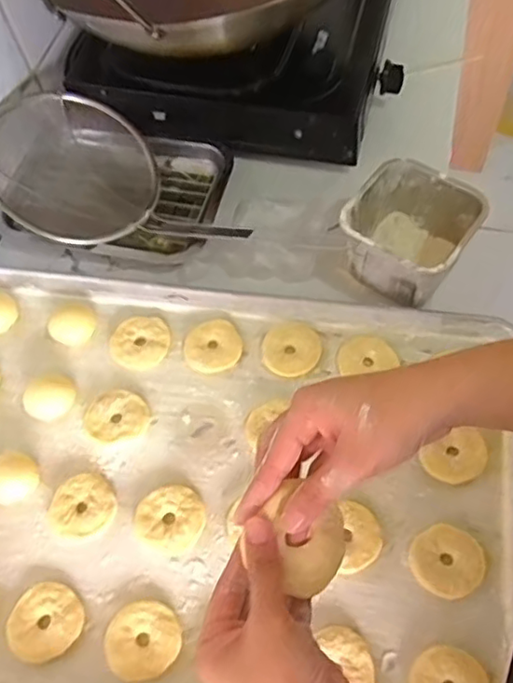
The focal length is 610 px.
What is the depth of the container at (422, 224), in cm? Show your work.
Edge pixels: (442, 173), (364, 285)
True size: about 14.6 cm
Size in pixels = sqrt((442 - 364)^2 + (285 - 173)^2) = 136 px
Distance = focal length * true size / size in pixels = 610 * 14.6 / 136 = 65.5 cm
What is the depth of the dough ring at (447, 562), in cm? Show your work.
Edge pixels: (408, 562), (487, 562)
True size: about 6.7 cm
Size in pixels = 487 - 408 = 79 px
Distance = focal length * true size / size in pixels = 610 * 6.7 / 79 = 51.7 cm
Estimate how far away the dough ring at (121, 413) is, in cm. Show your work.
Edge pixels: (83, 416), (151, 416)
True size: about 6.6 cm
Size in pixels = 151 - 83 = 68 px
Distance = focal length * true size / size in pixels = 610 * 6.6 / 68 = 59.2 cm
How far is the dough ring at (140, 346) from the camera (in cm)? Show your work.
Edge pixels: (108, 343), (171, 343)
True size: about 6.6 cm
Size in pixels = 171 - 108 = 63 px
Distance = focal length * true size / size in pixels = 610 * 6.6 / 63 = 63.9 cm
